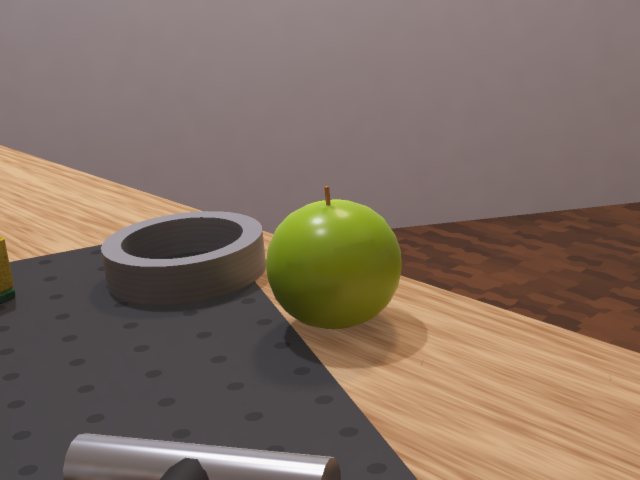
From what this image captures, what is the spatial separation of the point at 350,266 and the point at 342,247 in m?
0.010

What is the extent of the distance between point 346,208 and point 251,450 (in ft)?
0.601

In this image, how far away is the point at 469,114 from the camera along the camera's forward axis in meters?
3.166

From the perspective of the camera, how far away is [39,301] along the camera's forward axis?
69.6 centimetres

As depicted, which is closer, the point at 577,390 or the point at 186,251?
the point at 577,390

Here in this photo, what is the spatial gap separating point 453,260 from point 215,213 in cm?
227.1

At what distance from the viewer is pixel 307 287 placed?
584 mm

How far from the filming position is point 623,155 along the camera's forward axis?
10.612 feet

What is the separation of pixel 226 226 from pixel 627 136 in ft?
8.727

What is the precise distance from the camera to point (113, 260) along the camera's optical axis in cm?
68.2

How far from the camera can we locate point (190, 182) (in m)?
3.179

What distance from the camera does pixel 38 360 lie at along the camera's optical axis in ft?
2.014

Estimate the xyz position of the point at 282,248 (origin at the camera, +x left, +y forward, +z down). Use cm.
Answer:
(1.9, 59.3, 0.4)

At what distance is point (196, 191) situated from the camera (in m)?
3.188

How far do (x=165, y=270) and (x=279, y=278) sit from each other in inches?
3.88

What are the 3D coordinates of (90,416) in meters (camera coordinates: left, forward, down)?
(0.110, 0.547, 0.084)

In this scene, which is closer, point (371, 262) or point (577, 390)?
point (577, 390)

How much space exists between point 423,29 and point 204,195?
0.755 meters

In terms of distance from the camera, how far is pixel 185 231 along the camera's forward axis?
29.51 inches

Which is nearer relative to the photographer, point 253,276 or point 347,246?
point 347,246

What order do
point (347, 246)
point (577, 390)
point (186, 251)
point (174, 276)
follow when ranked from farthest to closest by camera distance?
point (186, 251), point (174, 276), point (347, 246), point (577, 390)

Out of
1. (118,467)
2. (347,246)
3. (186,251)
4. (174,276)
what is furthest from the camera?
(186,251)

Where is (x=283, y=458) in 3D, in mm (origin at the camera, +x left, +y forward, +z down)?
(14, 442, 84)
